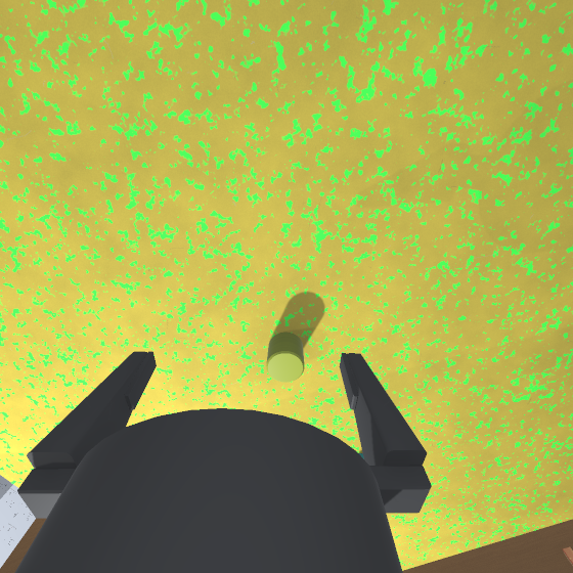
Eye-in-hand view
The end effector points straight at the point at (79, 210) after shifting 14.0 centimetres left and 2.7 centimetres up.
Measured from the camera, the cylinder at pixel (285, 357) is 24.1 centimetres away.
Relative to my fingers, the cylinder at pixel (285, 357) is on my right.
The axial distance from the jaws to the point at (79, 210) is 14.0 centimetres.
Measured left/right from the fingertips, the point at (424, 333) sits 14.3 centimetres right.
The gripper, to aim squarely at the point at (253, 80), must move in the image up.
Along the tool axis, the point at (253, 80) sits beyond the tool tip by 14.4 centimetres.
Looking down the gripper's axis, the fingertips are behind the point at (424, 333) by 11.9 centimetres.
